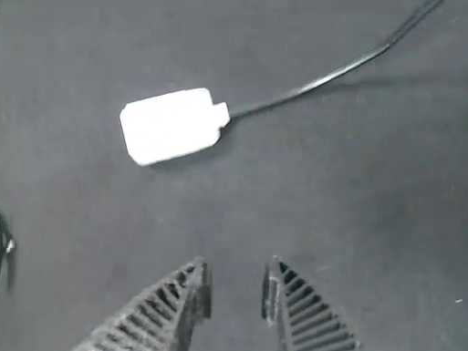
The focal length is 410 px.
Q: What's the grasp width for the white plug block near (173, 125) in centimetres? A rough figure will do. Leave out the unit.
A: 3
Q: How far away does the white plug block near (173, 125) sit from the point where this was shot in centimetres? A rough figure will do. Leave out the unit.
A: 22
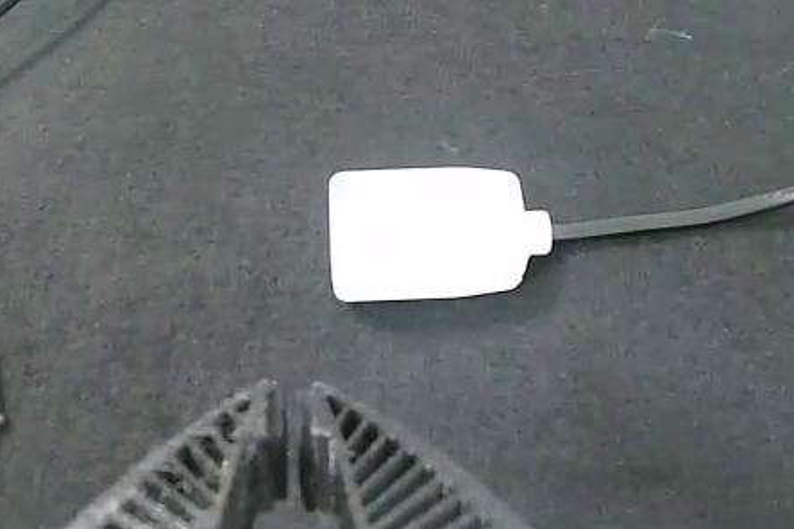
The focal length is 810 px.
Q: How far away does the white plug block near (413, 233) sit from the point where this was shot in centimetres? A rough figure will do. Leave out the unit.
A: 20
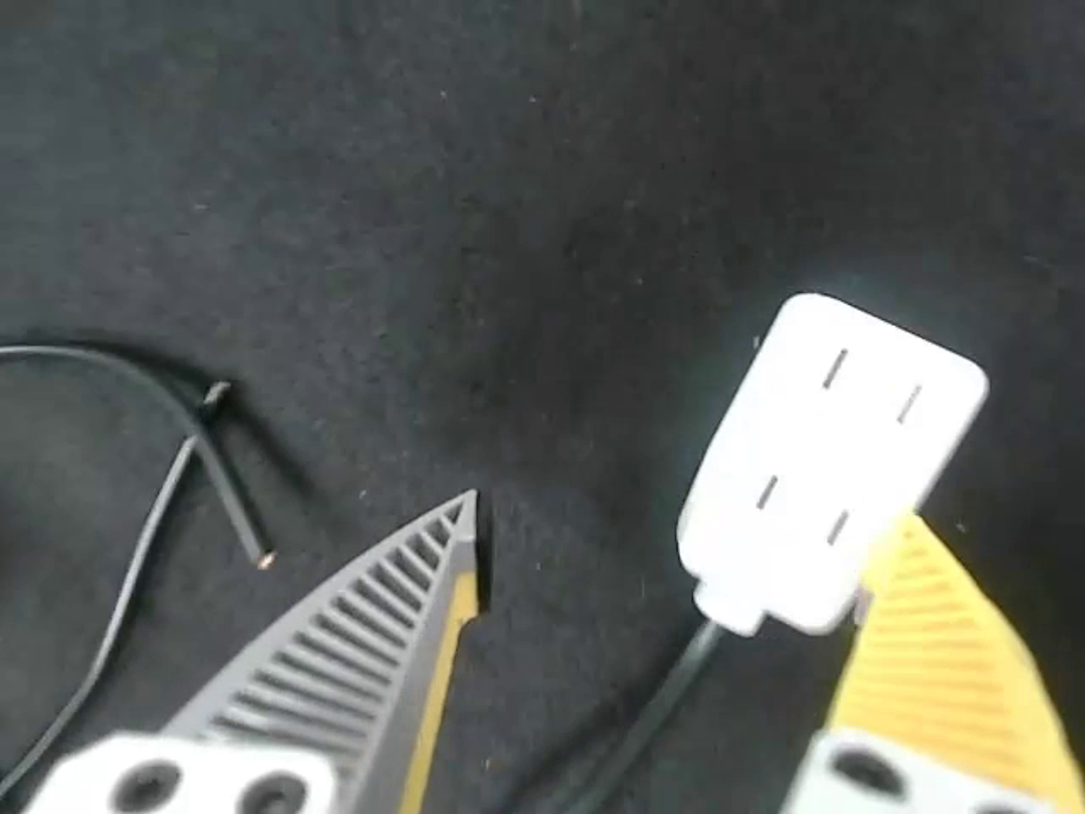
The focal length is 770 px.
Q: How far away does the white plug near (850, 416) sit from the point where this was shot in centimetres? A rough figure will do. Leave out the unit.
A: 12
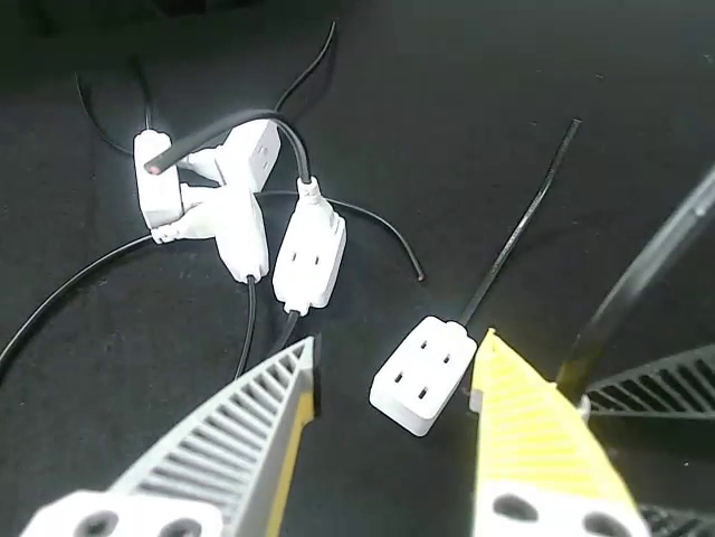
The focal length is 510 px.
Q: How far away does the white plug near (416, 383) sit from the point where this was shot in centimetres? A rough figure will do. Leave out the unit.
A: 22
